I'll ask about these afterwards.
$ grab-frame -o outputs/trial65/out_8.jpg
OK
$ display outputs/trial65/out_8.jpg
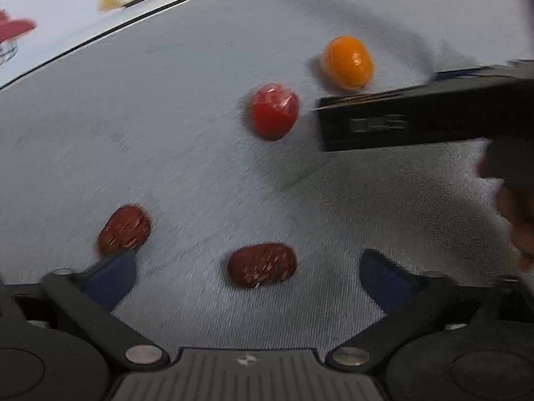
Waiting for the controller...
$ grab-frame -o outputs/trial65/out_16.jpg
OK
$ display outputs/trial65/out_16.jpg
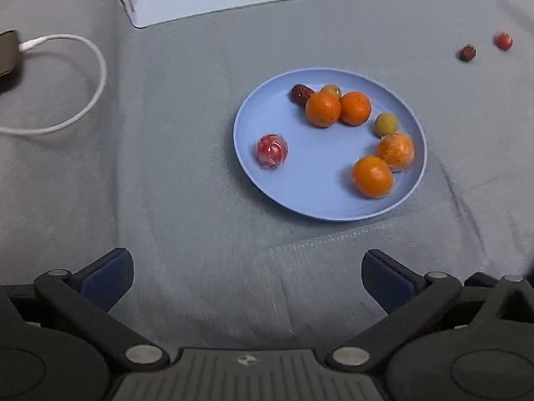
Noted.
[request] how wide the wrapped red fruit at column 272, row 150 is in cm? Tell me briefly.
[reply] It measures about 3.2 centimetres.
